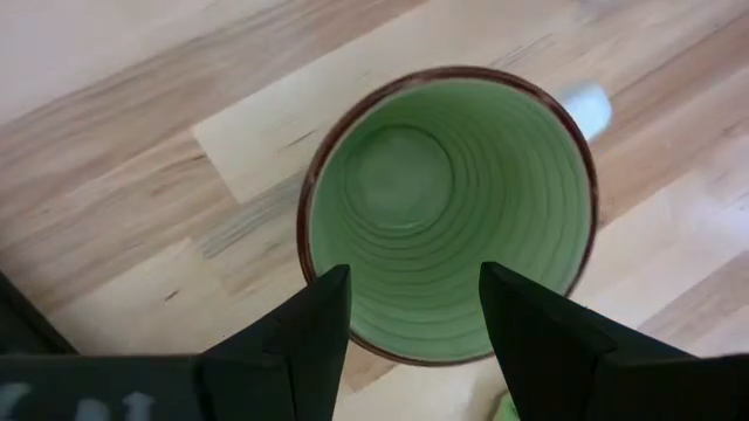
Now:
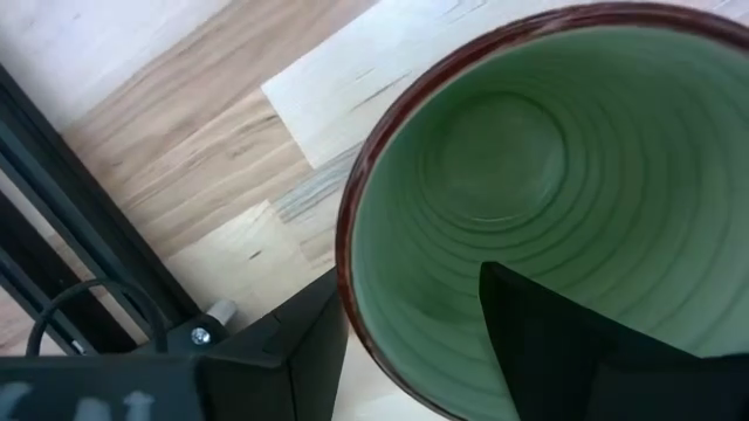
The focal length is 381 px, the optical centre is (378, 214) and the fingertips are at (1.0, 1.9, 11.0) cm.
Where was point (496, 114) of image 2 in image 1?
[397, 141]
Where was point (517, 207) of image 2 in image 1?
[420, 216]
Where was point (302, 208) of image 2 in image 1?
[227, 243]
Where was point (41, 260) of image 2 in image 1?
out of view
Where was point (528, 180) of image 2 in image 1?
[426, 194]
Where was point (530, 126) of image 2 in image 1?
[424, 151]
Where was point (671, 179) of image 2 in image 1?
[517, 195]
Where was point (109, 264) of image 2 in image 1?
out of view
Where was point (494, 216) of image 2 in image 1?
[403, 224]
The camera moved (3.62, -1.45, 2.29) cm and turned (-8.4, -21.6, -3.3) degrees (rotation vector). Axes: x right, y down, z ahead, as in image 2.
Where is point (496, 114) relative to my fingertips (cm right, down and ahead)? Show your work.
Same point in image 1: (397, 141)
Lens distortion: small
Corrected for the turn = (397, 141) rotated by (8.4, 21.6, 3.3) degrees = (563, 75)
Shift in x = 563 - 496 = 67 px
Pixels from centre = 563 - 378 = 185 px
Depth = (focal length × move right - pixels from centre × move ahead) / shift = (381 × 3.62 - 185 × 2.29) / 67 = (1379.22 - 423.65) / 67 = 955.57 / 67 = 14.3 cm
Right of the camera = (x - centre x) × depth / focal length = (496 - 378) × 14.3 / 381 = 4.4 cm
Down from the camera = (y - centre y) × depth / focal length = (114 - 214) × 14.3 / 381 = -3.8 cm
Offset = (right, down, depth) - fingertips = (4.4, -3.8, 14.3) - (1.0, 1.9, 11.0) = (3.4, -5.7, 3.3) cm
If I closed now, would that point be between the fingertips? no
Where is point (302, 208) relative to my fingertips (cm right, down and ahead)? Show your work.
Same point in image 1: (227, 243)
Lens distortion: small
Corrected for the turn = (227, 243) rotated by (8.4, 21.6, 3.3) degrees = (378, 182)
Shift in x = 378 - 302 = 76 px
Pixels from centre = 378 - 378 = 0 px
Depth = (focal length × move right - pixels from centre × move ahead) / shift = (381 × 3.62 - 0 × 2.29) / 76 = (1379.22 - 0) / 76 = 1379.22 / 76 = 18.1 cm
Right of the camera = (x - centre x) × depth / focal length = (302 - 378) × 18.1 / 381 = -3.6 cm
Down from the camera = (y - centre y) × depth / focal length = (208 - 214) × 18.1 / 381 = -0.3 cm
Offset = (right, down, depth) - fingertips = (-3.6, -0.3, 18.1) - (1.0, 1.9, 11.0) = (-4.6, -2.2, 7.1) cm
If I closed now, would that point be between the fingertips? no
